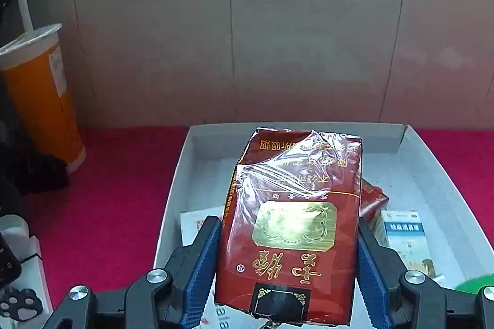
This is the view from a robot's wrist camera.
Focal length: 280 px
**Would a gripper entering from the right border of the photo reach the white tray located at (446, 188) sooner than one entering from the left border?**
yes

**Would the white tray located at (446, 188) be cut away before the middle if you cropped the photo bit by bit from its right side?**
yes

